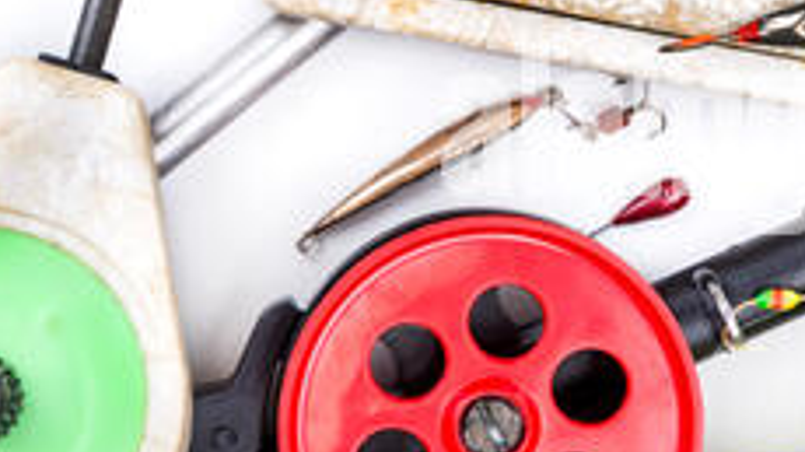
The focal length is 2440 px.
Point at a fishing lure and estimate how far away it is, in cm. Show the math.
Position in the image: (432, 159)
Opposite edges: (299, 240), (554, 89)
Size in the image = sqrt((554 - 299)^2 + (240 - 89)^2) = 296 px
Physical size: about 4.6 cm
Depth = focal length * physical size / size in the image = 2440 * 4.6 / 296 = 37.9 cm
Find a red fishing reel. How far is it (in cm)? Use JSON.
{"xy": [488, 425], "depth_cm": 35.7}
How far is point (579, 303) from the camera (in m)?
0.360
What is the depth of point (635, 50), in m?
0.372
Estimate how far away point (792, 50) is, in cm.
37.5
